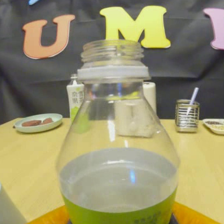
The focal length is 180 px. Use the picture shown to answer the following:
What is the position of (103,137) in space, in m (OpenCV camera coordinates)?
(-0.004, 0.014, 0.086)

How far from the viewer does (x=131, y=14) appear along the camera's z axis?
2.375 ft

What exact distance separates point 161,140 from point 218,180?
0.850ft

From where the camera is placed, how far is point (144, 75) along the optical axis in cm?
9.7

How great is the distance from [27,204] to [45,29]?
3.131 feet

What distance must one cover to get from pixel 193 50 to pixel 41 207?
2.700 feet

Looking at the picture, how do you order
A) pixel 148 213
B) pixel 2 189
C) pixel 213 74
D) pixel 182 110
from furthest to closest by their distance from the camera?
pixel 213 74
pixel 182 110
pixel 2 189
pixel 148 213

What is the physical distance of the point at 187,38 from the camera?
2.252 ft

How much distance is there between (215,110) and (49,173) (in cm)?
72.7

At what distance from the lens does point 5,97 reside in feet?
3.04

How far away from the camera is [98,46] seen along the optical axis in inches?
3.74

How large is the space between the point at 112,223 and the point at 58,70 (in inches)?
34.27

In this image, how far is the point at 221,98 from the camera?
0.69 m

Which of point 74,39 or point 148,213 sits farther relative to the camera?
point 74,39

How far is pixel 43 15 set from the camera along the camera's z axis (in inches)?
31.96

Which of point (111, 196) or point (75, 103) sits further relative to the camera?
point (75, 103)

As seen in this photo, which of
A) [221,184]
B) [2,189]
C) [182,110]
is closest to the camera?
[2,189]

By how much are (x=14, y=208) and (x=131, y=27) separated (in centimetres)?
85.1

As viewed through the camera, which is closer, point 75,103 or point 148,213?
point 148,213

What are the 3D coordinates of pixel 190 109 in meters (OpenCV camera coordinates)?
(0.251, -0.014, 0.528)

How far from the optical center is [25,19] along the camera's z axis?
83.3cm

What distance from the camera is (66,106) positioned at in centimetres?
86.4

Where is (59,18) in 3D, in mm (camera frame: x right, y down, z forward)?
(-289, -595, 801)
